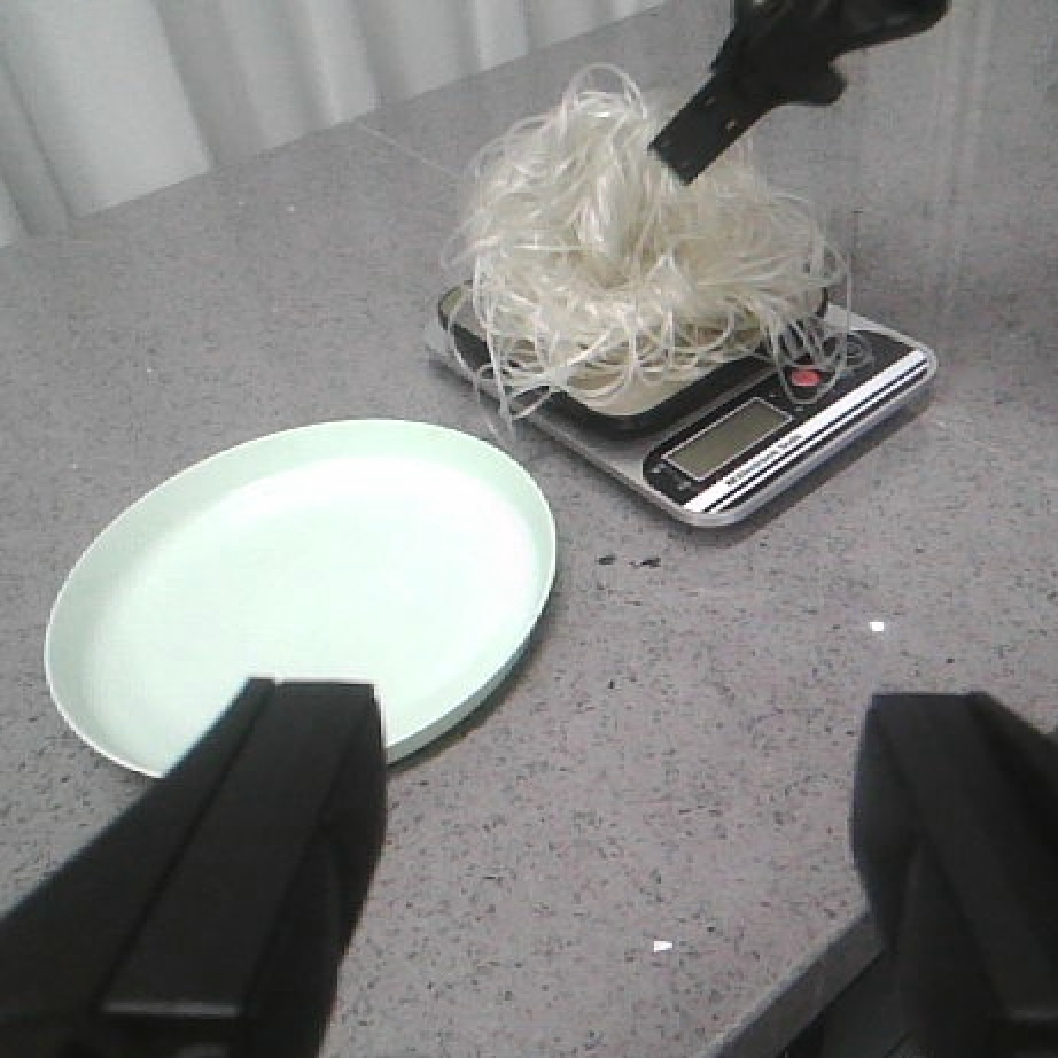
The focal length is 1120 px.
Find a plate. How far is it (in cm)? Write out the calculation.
Position in the image: (377, 551)
Edges: (53, 609), (552, 580)
Apparent size = √((552 − 53)² + (609 − 580)²) = 500 px
Real size ≈ 18.3 cm
Depth = focal length × real size / apparent size = 1120 × 18.3 / 500 = 41.0 cm
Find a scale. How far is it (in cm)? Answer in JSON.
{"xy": [708, 448], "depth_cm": 44.5}
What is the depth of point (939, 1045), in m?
0.087
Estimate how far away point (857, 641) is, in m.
0.392
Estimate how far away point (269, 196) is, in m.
0.719
